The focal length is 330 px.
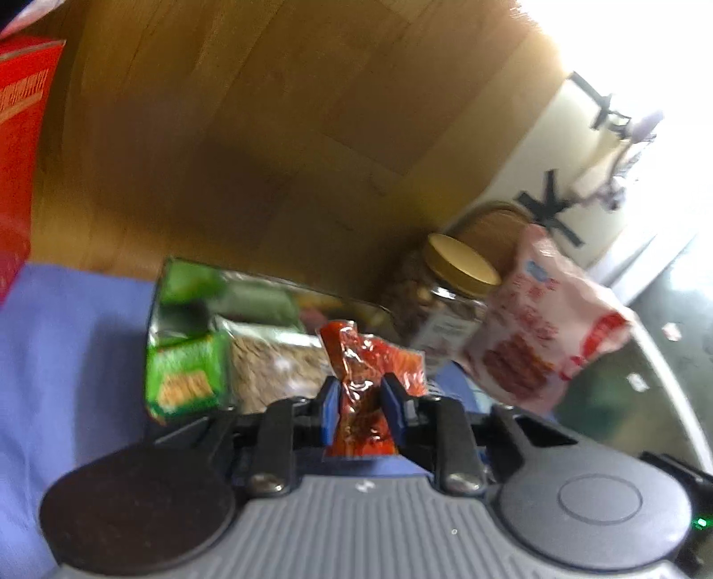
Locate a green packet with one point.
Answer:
[187,379]

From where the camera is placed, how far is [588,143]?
1.051 feet

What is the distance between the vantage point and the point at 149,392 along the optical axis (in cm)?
13.0

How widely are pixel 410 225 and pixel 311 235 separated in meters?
0.11

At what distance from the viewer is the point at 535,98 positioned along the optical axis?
24.7 cm

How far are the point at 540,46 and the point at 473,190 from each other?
17.4cm

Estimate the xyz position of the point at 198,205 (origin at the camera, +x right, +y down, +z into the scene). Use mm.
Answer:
(-147, -89, 258)

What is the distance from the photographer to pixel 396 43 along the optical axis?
19.1 cm

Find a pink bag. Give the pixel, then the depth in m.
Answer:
(548, 321), 0.387 m

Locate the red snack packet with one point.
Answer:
(361, 392)

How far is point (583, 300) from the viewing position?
37.4 centimetres

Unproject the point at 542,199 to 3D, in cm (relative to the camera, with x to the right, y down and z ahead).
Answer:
(23.6, -14.2, 38.0)

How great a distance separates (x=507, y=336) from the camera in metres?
0.42

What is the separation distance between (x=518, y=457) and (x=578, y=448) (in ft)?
0.05

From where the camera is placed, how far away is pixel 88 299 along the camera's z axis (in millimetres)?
202

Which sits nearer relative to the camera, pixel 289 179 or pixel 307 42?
pixel 307 42

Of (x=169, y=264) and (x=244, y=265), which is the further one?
(x=244, y=265)

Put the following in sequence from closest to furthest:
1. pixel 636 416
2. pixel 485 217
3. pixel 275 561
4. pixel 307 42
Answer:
pixel 275 561 → pixel 307 42 → pixel 485 217 → pixel 636 416

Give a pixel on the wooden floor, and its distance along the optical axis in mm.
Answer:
[276,134], 231 mm

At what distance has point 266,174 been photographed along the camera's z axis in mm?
257

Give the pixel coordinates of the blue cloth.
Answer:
(67, 339)

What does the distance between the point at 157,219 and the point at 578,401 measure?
72.6 cm
